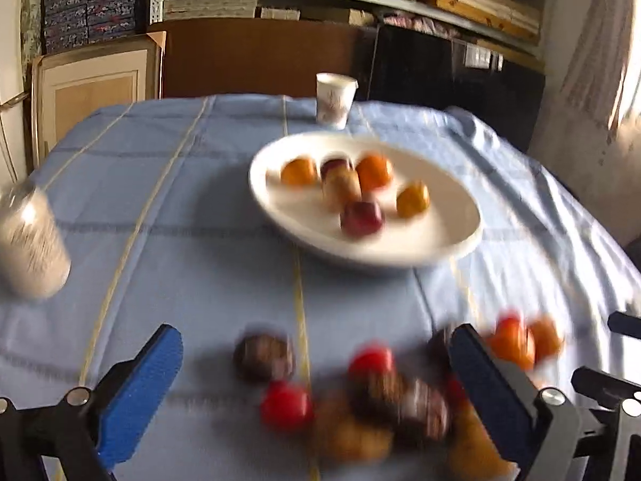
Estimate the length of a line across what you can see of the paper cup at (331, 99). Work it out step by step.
Actual size ≈ 6.2 cm
Endpoints: (316, 95), (351, 105)
Size in the image = sqrt((351 - 316)^2 + (105 - 95)^2) = 36 px
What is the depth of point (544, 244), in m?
0.360
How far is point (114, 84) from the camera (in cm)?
103.6
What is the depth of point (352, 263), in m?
0.269
